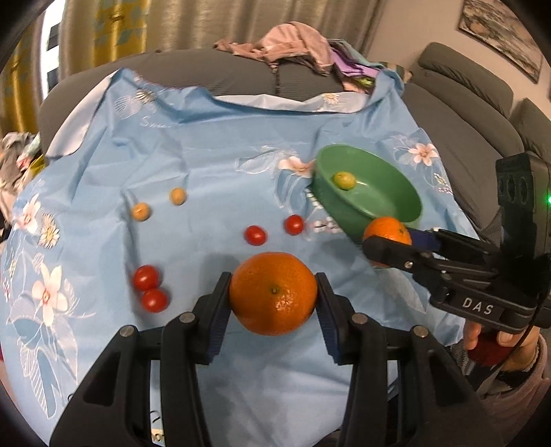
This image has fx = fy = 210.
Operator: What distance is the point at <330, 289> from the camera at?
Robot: 98 mm
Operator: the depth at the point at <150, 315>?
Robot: 184 mm
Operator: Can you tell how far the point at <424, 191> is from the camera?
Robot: 520 mm
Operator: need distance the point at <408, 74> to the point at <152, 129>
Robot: 1247 mm
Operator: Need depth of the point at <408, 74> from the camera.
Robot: 766 mm
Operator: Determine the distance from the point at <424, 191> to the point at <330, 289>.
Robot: 613 mm
